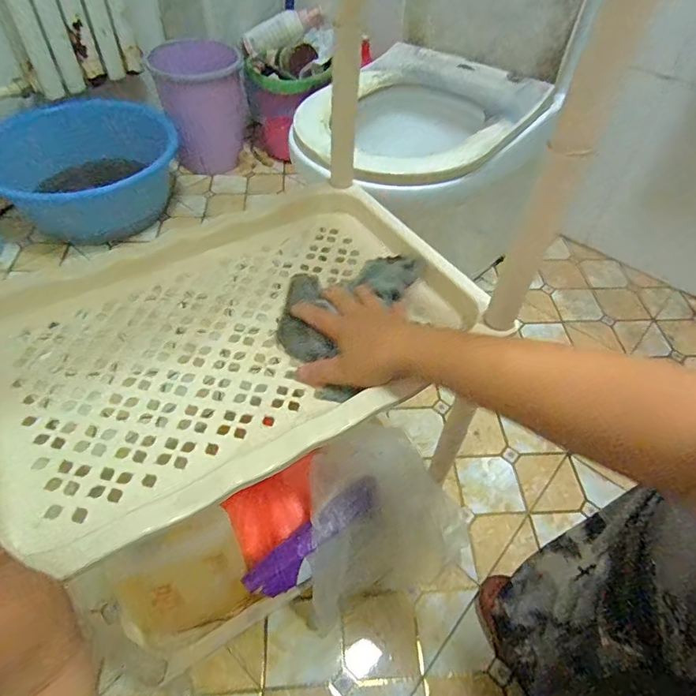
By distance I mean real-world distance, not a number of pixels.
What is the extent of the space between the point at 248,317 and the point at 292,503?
0.273 meters

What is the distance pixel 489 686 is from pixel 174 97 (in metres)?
1.457

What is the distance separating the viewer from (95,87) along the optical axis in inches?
51.39

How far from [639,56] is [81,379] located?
1180 millimetres

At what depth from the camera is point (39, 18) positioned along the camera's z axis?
3.718ft

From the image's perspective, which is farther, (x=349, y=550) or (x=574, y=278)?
(x=574, y=278)

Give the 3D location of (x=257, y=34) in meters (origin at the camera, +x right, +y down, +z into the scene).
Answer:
(-0.257, -0.892, 1.360)

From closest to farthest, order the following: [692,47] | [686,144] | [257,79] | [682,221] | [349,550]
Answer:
[349,550] < [692,47] < [686,144] < [682,221] < [257,79]

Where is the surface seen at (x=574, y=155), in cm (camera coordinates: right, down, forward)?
(56.5, -48.1, 119.1)

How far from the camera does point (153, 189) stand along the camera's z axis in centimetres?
133.0

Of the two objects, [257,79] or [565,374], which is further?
[257,79]

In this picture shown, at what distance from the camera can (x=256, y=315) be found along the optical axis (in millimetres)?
474

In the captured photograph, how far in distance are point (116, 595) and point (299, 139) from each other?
666 millimetres

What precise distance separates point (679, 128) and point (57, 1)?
143.5cm

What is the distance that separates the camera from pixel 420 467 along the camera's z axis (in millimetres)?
659

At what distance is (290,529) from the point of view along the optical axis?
1.990 ft

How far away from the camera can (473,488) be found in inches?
32.73

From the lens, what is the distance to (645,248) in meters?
1.218

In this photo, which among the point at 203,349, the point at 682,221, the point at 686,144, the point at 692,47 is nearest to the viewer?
the point at 203,349

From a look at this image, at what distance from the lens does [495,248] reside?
1.278 metres

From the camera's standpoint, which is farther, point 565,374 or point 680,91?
point 680,91

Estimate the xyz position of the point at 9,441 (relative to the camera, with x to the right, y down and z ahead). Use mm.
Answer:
(-260, 72, 367)

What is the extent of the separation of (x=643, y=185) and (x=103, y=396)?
123.6 centimetres
